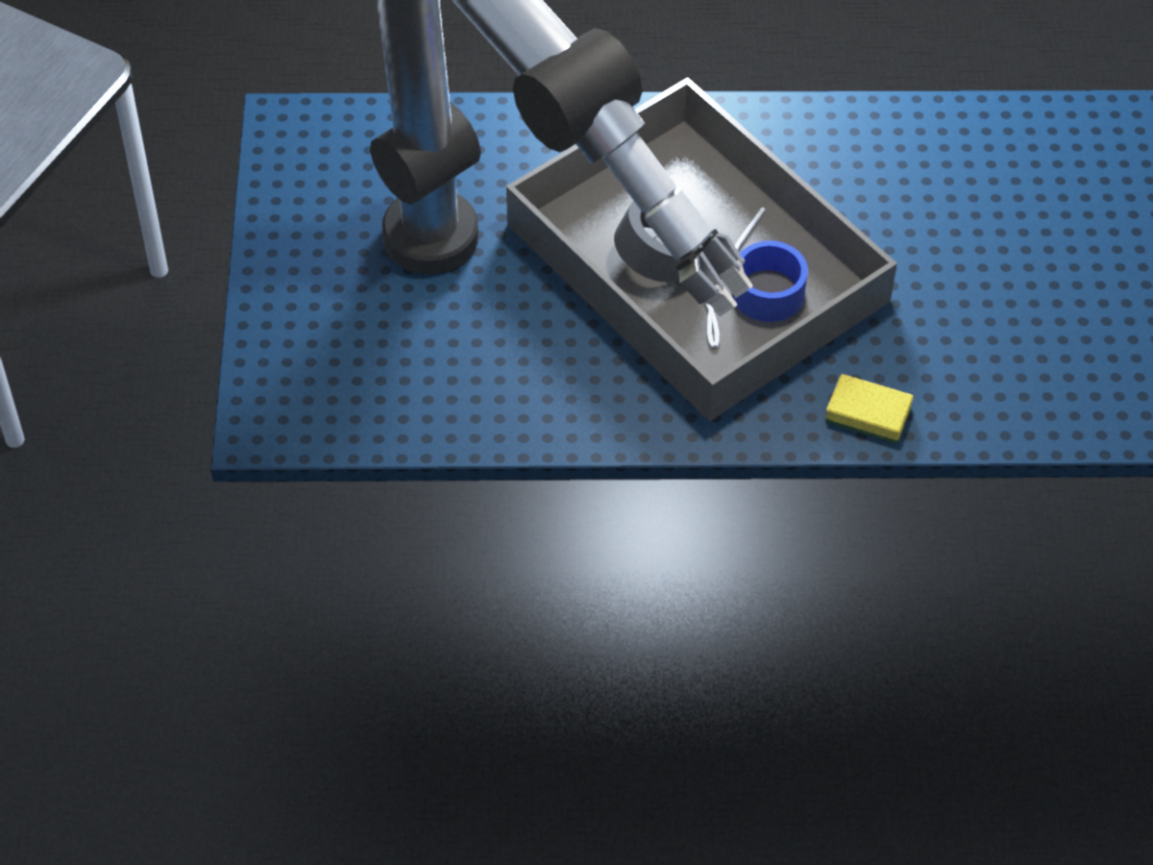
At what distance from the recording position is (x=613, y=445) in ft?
9.943

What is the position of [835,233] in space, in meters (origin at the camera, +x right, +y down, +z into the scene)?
(0.327, -0.251, 3.170)

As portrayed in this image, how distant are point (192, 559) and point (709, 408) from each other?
3.259 feet

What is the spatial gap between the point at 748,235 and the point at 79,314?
1237 millimetres

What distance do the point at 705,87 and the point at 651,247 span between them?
1.192 metres

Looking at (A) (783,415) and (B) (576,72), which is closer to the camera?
(B) (576,72)

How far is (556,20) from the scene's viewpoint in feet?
8.695

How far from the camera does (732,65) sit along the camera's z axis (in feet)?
13.995

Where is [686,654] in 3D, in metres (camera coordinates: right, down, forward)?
(0.157, 0.316, 3.592)

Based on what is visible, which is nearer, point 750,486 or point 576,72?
point 576,72

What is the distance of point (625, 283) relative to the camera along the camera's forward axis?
3.174m

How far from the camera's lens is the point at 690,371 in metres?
3.021

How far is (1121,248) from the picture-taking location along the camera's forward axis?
3215mm

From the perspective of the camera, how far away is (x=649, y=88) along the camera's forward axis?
4233 mm

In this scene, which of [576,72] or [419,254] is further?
[419,254]

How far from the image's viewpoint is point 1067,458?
3023mm

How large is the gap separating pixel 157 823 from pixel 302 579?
1.412ft

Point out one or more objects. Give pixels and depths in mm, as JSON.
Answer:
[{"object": "sponge", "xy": [869, 408], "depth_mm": 3032}]
